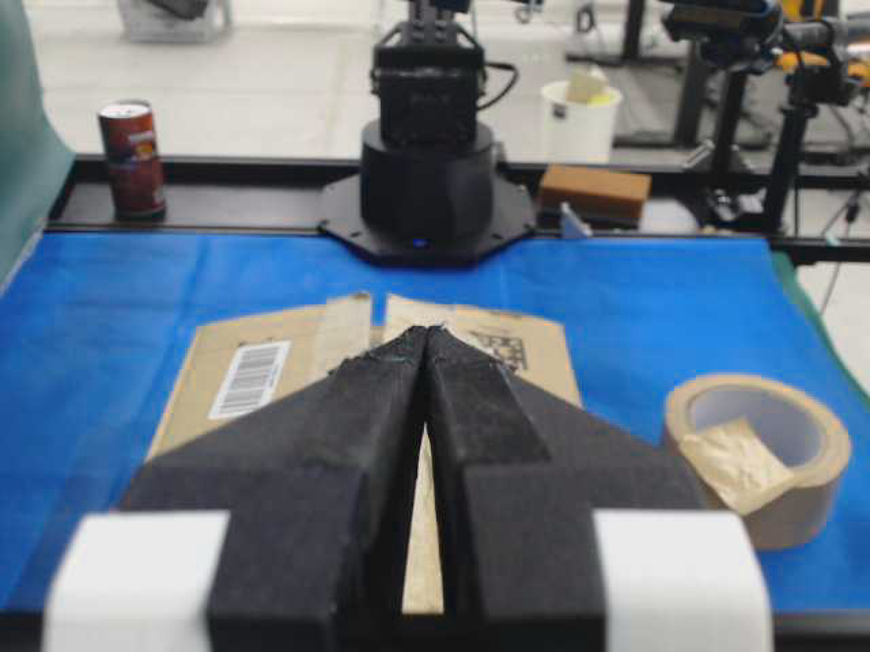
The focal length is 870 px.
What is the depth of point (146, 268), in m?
0.74
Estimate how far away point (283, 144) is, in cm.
264.5
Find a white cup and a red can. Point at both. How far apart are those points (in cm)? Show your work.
White cup: at (581, 120), depth ≈ 236.8 cm
Red can: at (131, 155), depth ≈ 82.0 cm
Difference in the image plane ≈ 81.5 cm
Depth difference = 236.8 - 82.0 = 154.8 cm
Total distance = √(difference in the image plane² + depth difference²) = √(81.5² + 154.8²) = 174.9 cm
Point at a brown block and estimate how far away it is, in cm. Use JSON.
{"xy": [597, 189], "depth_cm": 85.2}
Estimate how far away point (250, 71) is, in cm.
322.9
